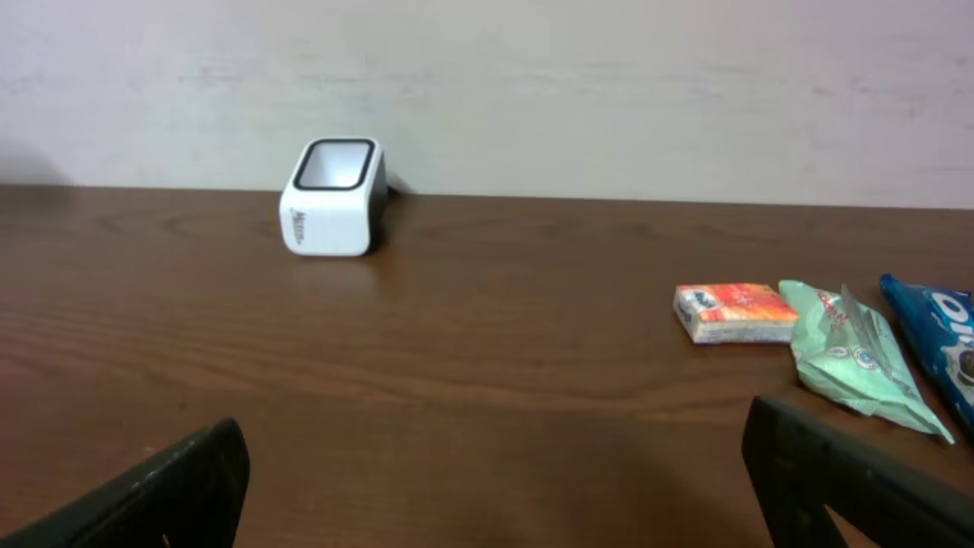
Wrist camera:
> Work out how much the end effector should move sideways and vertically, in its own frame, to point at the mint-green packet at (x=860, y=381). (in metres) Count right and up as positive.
(0.233, -0.116)
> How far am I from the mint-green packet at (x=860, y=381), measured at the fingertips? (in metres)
0.315
